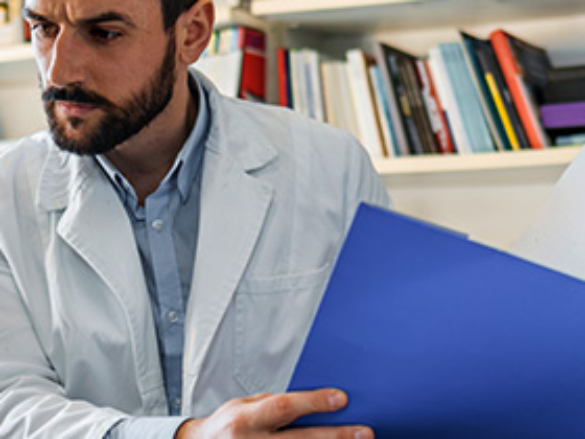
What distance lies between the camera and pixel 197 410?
144cm

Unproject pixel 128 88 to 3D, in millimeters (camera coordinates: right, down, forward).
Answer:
(-185, -147, 1504)

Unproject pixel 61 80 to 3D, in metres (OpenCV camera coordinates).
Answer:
(-0.26, -0.16, 1.49)

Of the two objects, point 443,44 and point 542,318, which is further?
point 443,44

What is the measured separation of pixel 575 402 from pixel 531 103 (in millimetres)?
1519

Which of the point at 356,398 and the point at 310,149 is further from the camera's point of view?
the point at 310,149

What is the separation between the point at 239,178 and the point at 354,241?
676 mm

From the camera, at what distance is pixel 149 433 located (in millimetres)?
1102

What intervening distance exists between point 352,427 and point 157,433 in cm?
21

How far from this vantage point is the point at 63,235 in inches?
57.3

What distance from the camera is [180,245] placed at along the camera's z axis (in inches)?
62.2

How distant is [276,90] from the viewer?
2.69 metres

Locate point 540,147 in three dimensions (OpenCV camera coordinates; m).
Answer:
(0.44, -0.13, 2.39)

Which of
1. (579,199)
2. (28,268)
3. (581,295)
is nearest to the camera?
(581,295)

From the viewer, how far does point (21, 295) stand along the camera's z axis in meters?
1.44

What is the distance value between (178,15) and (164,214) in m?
0.24

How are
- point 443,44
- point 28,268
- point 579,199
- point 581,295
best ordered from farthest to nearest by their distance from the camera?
point 443,44 → point 28,268 → point 579,199 → point 581,295

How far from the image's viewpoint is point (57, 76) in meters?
1.49

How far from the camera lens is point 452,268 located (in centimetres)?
87

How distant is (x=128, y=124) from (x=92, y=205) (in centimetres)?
10

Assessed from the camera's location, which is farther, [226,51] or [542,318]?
[226,51]

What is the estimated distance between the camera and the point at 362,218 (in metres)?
0.86

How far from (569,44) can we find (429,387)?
5.83 ft
